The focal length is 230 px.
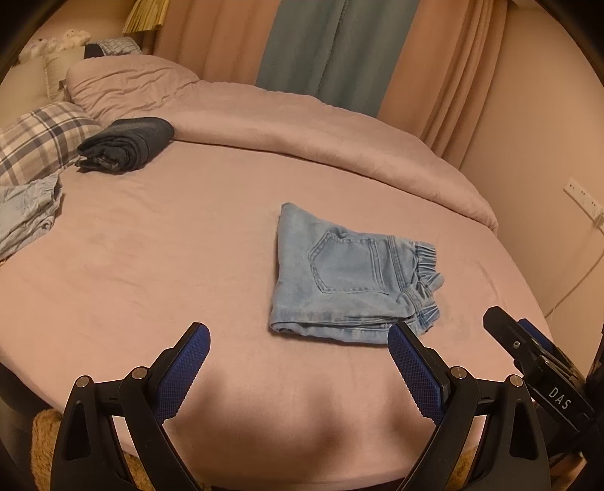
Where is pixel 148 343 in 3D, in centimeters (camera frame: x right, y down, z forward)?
(-15.3, 8.7, 18.5)

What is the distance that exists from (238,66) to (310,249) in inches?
54.28

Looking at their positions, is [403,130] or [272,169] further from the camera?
[403,130]

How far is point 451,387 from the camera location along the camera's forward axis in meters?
0.063

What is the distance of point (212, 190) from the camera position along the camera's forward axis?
40.4cm

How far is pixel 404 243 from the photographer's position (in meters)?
0.298

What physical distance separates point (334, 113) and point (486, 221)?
0.820m

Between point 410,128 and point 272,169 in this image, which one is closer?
point 272,169

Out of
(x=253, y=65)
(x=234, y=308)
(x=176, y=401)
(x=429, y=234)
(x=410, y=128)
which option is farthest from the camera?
(x=410, y=128)

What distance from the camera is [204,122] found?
53.8 cm

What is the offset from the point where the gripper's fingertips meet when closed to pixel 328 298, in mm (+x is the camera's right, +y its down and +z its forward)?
(29, 9, 114)

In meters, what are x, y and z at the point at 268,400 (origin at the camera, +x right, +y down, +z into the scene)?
(-0.030, 0.131, 0.183)

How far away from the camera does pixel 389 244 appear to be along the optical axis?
0.309m

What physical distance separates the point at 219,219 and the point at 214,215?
15mm

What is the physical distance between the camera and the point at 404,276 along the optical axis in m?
0.279

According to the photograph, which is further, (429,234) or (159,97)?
(159,97)

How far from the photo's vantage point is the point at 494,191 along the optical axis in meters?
0.987

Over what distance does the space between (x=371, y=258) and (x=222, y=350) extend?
8.74 inches

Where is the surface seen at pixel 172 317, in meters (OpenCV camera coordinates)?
(-0.136, 0.065, 0.214)

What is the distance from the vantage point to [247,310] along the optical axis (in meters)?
0.248

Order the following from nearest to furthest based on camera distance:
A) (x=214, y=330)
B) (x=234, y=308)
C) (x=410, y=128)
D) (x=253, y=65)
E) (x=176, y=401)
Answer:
(x=176, y=401) → (x=214, y=330) → (x=234, y=308) → (x=253, y=65) → (x=410, y=128)

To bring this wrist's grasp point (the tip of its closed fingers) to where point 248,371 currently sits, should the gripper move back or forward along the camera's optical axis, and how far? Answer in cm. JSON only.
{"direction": "forward", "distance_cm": 6.8}

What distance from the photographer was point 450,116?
41.70 inches

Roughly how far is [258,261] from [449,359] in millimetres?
297

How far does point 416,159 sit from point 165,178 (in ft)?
2.575

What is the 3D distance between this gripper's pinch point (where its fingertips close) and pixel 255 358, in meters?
0.112

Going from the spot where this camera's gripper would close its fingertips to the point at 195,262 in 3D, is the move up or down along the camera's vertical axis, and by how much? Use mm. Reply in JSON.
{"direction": "up", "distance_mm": 28}
